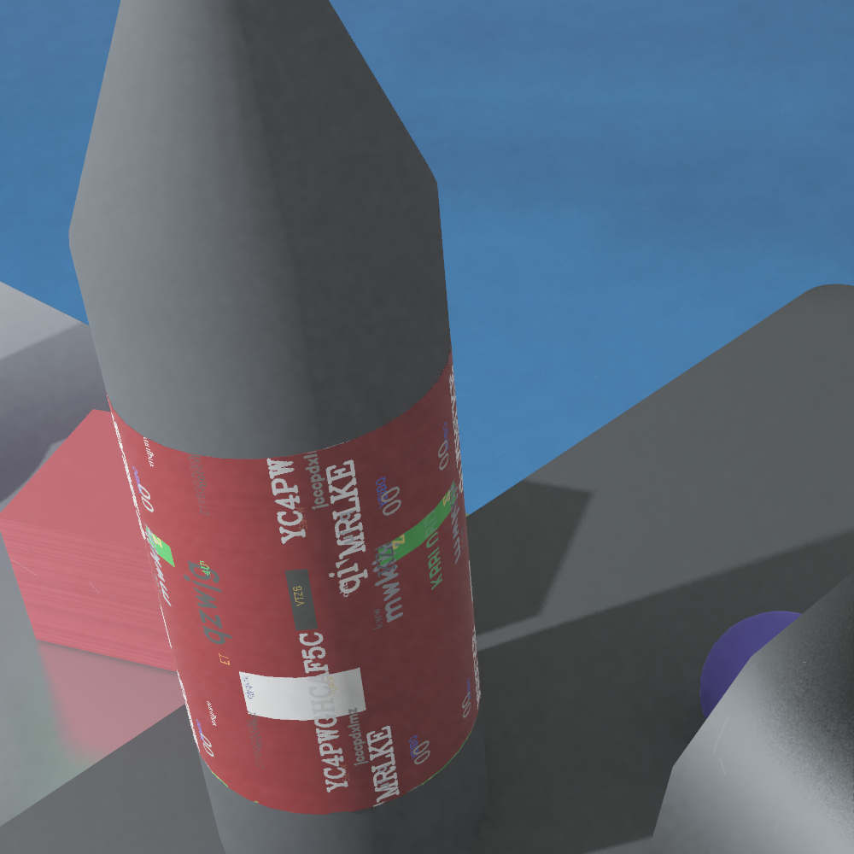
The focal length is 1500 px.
Operator: Which one is farther, camera-wise: point <611, 75> or point <245, 38>?
[A] point <245, 38> [B] point <611, 75>
Robot: [B] point <611, 75>
Operator: At what distance from the camera does point <279, 760> appear?
[A] 35.5 cm [B] 18.2 cm
Robot: [A] 35.5 cm
Operator: Could you tell me how far apart point <331, 538> and point <271, 671> really are?
[A] 2.5 cm [B] 4.2 cm [C] 7.0 cm [D] 1.5 cm
Robot: [B] 4.2 cm
Operator: Quick one: depth of point <271, 671>?
[A] 33.7 cm [B] 19.5 cm
Robot: [A] 33.7 cm
